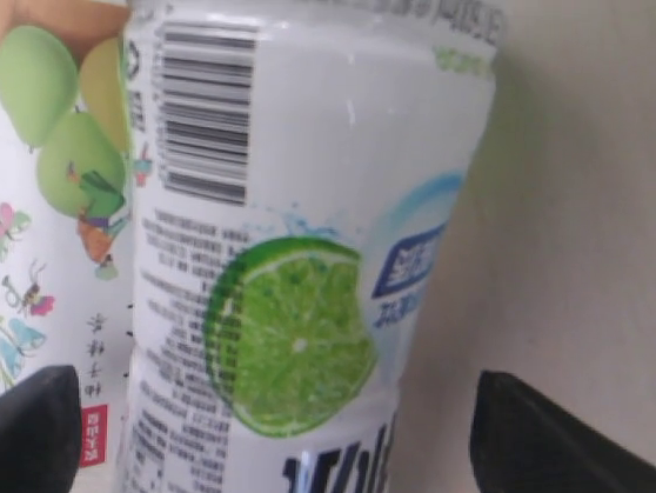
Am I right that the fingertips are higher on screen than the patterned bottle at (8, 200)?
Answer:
no
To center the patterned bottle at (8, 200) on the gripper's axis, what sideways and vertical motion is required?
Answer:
6.1cm left and 3.8cm up
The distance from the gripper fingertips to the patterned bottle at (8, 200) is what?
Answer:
roughly 7.6cm
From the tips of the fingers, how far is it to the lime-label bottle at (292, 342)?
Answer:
roughly 2.9cm
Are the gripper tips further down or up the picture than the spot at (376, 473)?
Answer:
up
